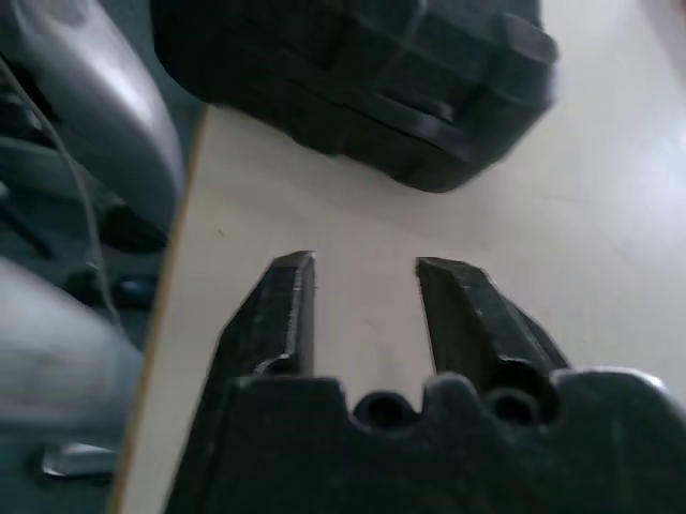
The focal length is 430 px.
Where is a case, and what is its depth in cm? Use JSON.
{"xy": [364, 75], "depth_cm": 13.7}
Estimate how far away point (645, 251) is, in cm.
21.5
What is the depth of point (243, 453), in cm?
5.2
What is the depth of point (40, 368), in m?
0.278
